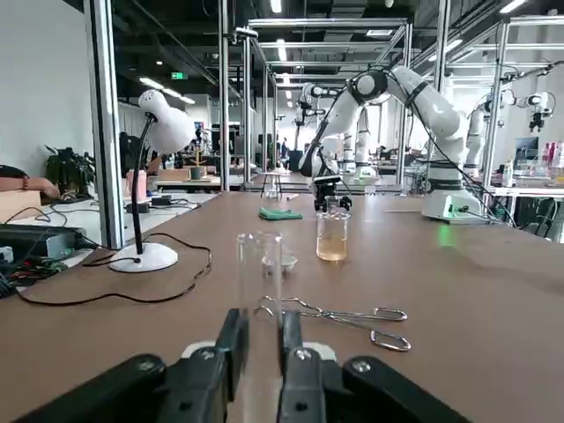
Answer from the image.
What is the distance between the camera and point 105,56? 73.1 cm.
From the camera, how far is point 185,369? 10.2 cm.
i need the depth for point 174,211 141.5 cm.
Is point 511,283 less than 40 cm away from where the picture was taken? No.
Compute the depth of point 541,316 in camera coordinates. 50.5 cm.
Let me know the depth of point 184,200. 169.1 cm.
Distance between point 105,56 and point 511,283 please 94.3 cm.
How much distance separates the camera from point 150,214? 133.0 cm.
